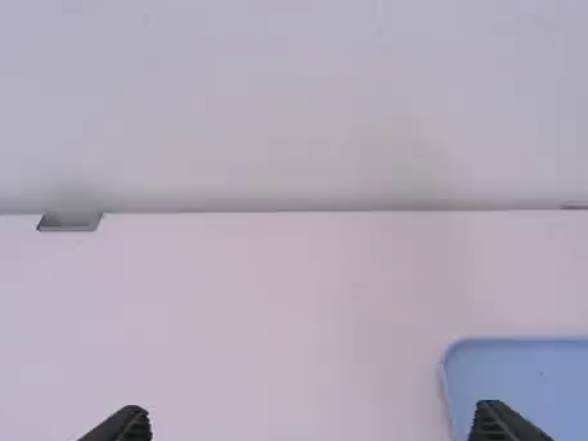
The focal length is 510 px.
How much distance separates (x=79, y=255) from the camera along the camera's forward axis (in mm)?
519

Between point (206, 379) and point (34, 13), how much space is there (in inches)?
14.05

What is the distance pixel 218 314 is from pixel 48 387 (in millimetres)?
147

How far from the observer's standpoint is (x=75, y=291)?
0.48 m

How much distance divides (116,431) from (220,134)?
476mm

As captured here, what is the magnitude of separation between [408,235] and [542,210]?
170 mm

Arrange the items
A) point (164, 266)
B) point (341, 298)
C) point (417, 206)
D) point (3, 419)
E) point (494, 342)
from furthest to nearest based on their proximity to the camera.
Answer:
1. point (417, 206)
2. point (164, 266)
3. point (341, 298)
4. point (494, 342)
5. point (3, 419)

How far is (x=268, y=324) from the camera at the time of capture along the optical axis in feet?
1.46

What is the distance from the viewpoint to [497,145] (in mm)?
543

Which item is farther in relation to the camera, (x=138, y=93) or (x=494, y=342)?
(x=138, y=93)

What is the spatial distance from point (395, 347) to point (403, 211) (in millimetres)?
193

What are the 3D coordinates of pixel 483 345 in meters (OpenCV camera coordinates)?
(0.162, 0.107, 0.423)

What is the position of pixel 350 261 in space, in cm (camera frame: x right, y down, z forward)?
(5.7, 4.2, 50.7)

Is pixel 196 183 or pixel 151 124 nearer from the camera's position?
pixel 151 124

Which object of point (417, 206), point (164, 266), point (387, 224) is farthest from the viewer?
point (417, 206)

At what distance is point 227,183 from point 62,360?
0.825 feet

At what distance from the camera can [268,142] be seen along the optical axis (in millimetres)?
541

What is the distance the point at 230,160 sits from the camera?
55.6 centimetres

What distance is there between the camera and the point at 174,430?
368 mm

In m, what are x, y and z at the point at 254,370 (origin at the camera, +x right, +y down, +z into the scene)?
(-0.032, 0.123, 0.408)

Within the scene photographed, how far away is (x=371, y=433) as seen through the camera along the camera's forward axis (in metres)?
0.36

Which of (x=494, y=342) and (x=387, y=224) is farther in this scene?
(x=387, y=224)

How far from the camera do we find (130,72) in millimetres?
496
